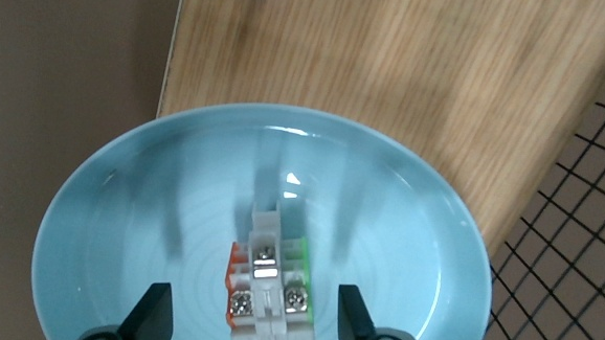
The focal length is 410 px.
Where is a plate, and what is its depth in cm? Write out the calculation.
Position in the image: (154, 210)
Edges: (33, 258), (485, 254)
Span in the image = √((485 − 33)² + (258 − 254)²) = 452 px
Physical span ≈ 16.8 cm
Distance = focal length × physical span / span in the image = 410 × 16.8 / 452 = 15.2 cm
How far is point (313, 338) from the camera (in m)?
0.147
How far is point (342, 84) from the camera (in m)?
0.148
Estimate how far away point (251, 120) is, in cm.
14.1
